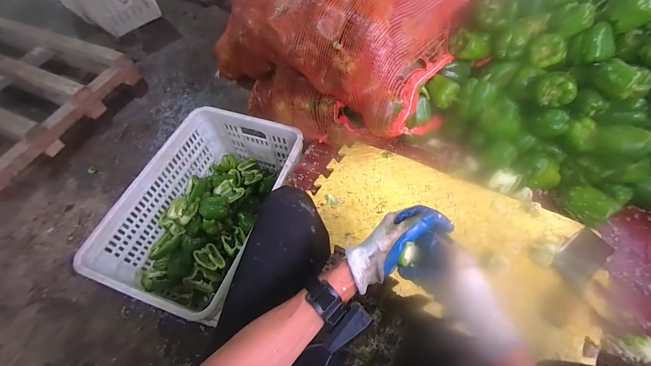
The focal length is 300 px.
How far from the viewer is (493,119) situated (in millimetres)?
656

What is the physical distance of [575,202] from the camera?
620mm

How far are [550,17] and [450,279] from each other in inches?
25.85

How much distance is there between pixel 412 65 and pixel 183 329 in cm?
90.4

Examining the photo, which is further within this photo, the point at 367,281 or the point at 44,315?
the point at 44,315

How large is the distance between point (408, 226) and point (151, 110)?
1.271m

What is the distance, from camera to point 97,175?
118.3 centimetres

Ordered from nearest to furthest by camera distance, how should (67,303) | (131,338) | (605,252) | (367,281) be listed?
(367,281) → (605,252) → (131,338) → (67,303)

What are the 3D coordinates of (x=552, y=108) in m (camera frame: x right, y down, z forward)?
(0.490, -0.161, 0.649)

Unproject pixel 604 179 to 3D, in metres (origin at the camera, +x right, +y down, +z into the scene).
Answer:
(0.580, -0.007, 0.625)

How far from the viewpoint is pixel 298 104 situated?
30.88 inches

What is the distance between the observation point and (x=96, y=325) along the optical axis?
85.0 cm

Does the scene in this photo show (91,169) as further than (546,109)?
Yes

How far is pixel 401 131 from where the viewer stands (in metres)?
0.648

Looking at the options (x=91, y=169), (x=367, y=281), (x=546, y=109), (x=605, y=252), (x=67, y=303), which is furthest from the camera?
(x=91, y=169)

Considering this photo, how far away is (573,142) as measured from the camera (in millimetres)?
633

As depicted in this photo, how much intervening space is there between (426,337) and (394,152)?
489mm

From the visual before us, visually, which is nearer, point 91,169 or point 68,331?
point 68,331

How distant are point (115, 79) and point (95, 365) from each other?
1082mm

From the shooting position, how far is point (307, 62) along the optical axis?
0.678m

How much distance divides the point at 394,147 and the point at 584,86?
0.417 meters

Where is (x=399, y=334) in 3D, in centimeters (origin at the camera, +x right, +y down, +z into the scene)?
(19.6, 40.3, 80.1)

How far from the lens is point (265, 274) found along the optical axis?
0.460 metres
